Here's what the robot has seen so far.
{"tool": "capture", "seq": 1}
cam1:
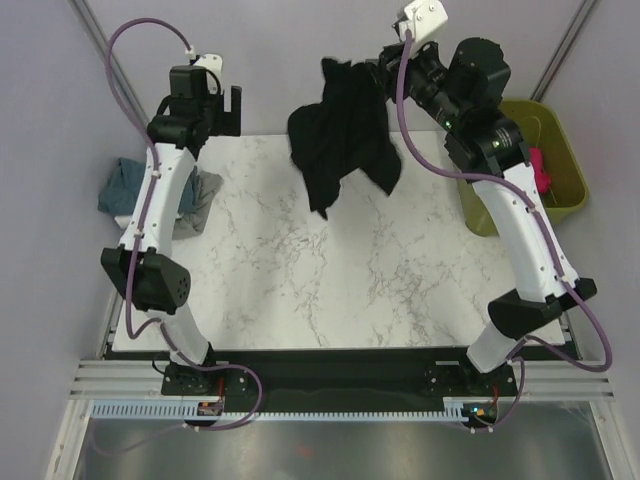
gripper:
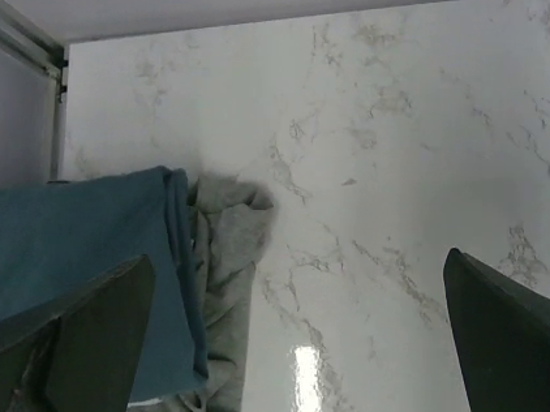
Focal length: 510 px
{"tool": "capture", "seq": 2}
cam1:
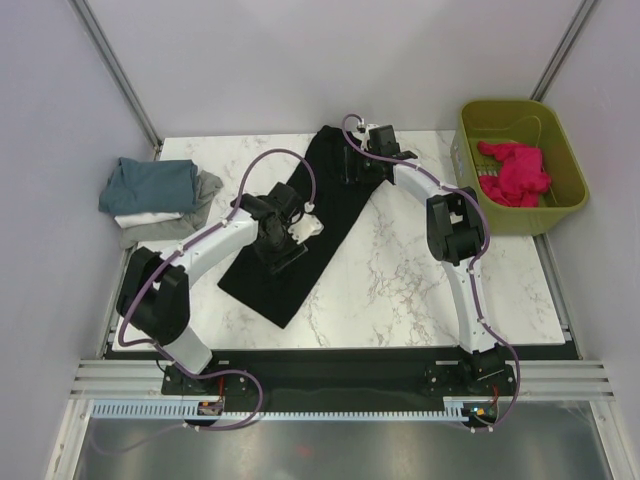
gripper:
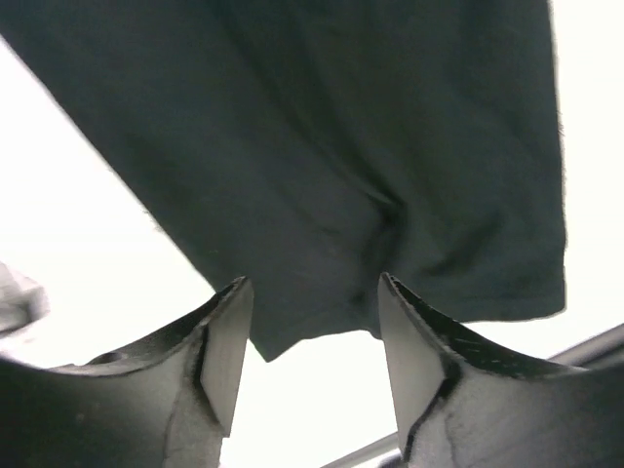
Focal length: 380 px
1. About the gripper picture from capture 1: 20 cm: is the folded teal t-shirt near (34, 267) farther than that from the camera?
yes
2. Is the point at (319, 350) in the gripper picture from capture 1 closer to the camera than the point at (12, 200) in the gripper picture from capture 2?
no
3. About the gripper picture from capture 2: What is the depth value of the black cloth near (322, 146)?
20.2 cm
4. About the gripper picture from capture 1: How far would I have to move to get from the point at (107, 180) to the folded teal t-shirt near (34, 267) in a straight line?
8.7 cm
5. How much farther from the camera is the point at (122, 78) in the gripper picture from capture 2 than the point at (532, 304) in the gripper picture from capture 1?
9.1 cm
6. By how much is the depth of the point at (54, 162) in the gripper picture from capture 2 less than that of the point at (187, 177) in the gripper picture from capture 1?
23.5 cm
